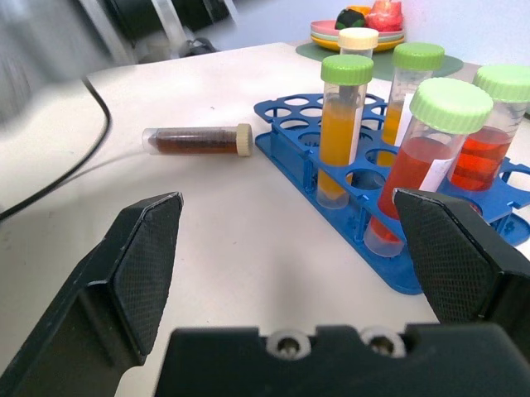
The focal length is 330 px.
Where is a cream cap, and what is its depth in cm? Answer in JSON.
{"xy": [243, 140], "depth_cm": 33.6}
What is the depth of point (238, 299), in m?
0.202
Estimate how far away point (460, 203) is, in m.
0.077
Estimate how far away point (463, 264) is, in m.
0.068
